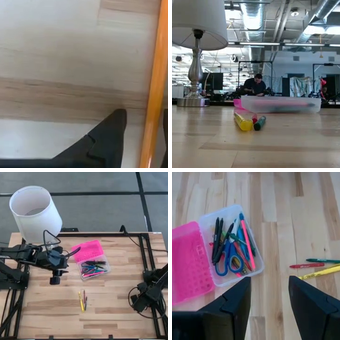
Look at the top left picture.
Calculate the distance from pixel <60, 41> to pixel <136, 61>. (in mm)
37 millimetres
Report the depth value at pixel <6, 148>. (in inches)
4.0 inches
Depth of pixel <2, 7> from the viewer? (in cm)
8.3 centimetres
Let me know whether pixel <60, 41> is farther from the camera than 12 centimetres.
No
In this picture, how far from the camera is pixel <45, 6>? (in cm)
8.4 centimetres
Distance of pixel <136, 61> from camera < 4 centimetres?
No
